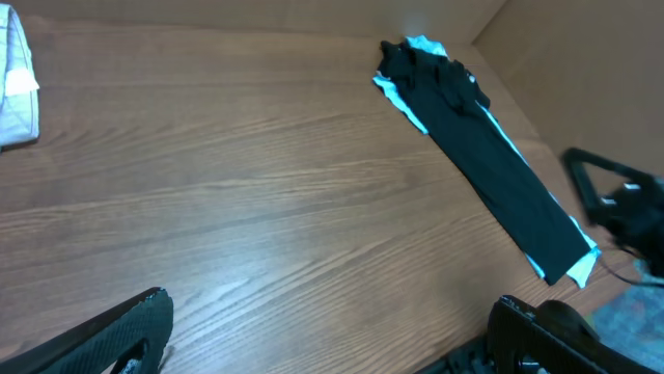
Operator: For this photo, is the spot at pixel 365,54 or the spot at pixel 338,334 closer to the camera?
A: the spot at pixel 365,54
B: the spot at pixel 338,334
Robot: B
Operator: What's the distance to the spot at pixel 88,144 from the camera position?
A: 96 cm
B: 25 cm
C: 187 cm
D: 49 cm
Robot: D
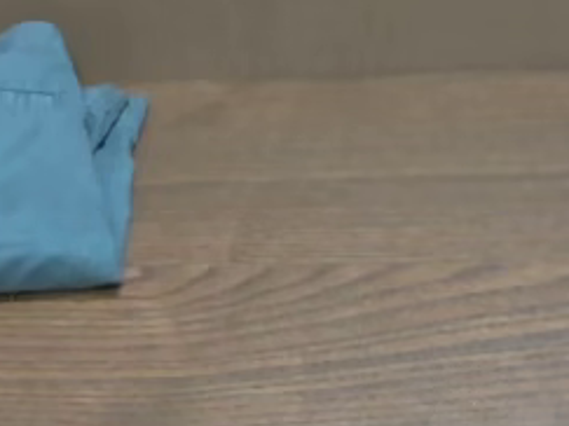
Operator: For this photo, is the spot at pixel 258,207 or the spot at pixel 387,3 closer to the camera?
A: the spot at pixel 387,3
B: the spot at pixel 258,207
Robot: B
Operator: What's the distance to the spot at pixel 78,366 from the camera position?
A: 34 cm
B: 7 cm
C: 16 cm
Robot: A
